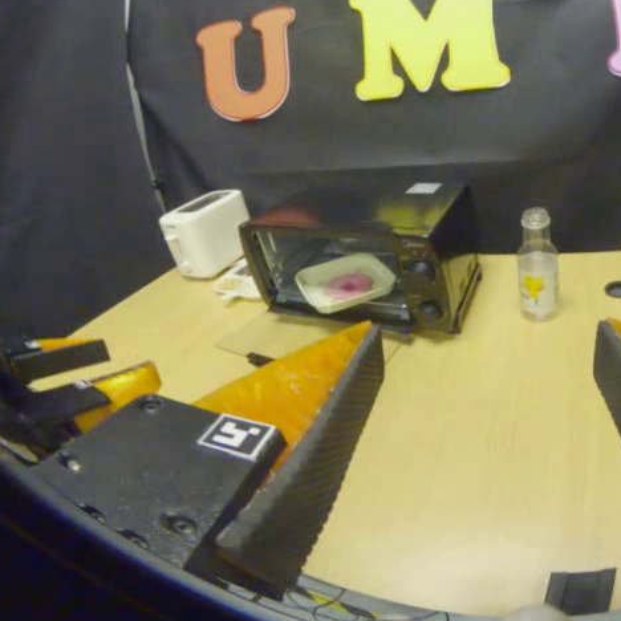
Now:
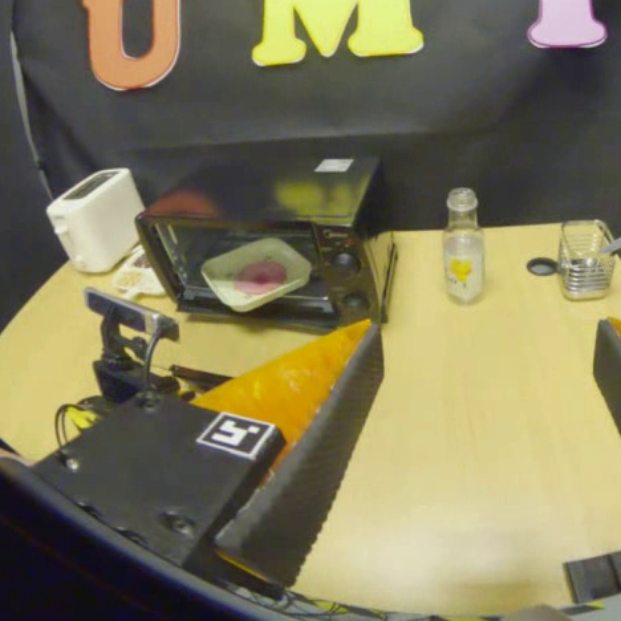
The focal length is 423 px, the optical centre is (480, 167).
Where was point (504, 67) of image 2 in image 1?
[588, 95]
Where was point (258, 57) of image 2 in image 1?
[361, 93]
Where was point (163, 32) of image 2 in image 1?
[274, 69]
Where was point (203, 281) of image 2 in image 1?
[296, 287]
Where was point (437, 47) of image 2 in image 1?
[523, 79]
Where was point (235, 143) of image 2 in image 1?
[341, 170]
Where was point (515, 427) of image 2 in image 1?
[552, 436]
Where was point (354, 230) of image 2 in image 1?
[431, 242]
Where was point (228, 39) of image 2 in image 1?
[334, 76]
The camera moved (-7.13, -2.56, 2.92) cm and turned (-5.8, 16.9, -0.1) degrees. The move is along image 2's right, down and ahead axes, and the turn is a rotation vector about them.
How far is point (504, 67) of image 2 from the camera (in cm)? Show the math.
Match in image 1: (588, 95)
Lens distortion: too large to triangulate
Depth by eye ~ 82.6 cm
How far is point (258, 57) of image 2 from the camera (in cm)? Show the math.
Match in image 1: (361, 93)
Lens distortion: too large to triangulate
Depth by eye ~ 74.9 cm
